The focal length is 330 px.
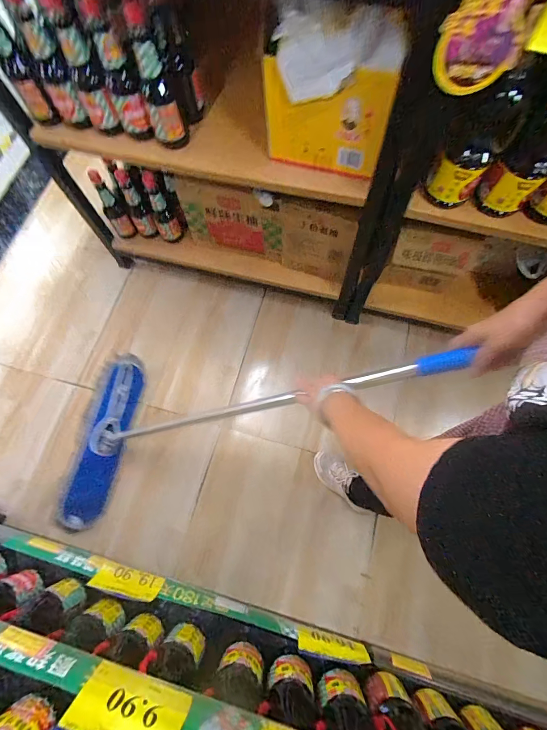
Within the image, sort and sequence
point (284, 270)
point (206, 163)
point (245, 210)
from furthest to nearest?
point (284, 270) > point (245, 210) > point (206, 163)

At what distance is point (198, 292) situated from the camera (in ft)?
4.729

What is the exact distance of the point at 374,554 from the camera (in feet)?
3.759

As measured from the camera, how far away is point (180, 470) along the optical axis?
1203mm

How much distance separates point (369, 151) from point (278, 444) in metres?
0.942

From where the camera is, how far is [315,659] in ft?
2.760

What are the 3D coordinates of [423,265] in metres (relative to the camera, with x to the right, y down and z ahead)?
(0.493, -0.326, 1.094)

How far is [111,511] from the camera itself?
1.160m

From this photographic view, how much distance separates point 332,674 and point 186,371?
3.430ft

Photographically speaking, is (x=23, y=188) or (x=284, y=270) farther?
(x=23, y=188)

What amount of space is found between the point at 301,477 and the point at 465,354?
0.894 meters

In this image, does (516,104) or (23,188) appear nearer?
(516,104)

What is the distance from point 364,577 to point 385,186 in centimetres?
117.6

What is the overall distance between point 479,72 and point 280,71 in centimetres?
36.7

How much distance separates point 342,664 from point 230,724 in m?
0.375

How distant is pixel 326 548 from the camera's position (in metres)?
1.147

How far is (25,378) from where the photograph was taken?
4.737ft

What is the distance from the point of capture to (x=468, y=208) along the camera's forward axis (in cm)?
79.0

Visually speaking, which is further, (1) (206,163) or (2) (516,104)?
(1) (206,163)

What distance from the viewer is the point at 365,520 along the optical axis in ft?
3.887

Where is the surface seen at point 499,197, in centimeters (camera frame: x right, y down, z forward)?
(49.8, -36.9, 73.5)

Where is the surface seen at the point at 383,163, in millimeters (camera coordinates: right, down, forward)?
(252, -464, 766)

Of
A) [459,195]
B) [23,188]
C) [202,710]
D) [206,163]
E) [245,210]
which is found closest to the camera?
[202,710]
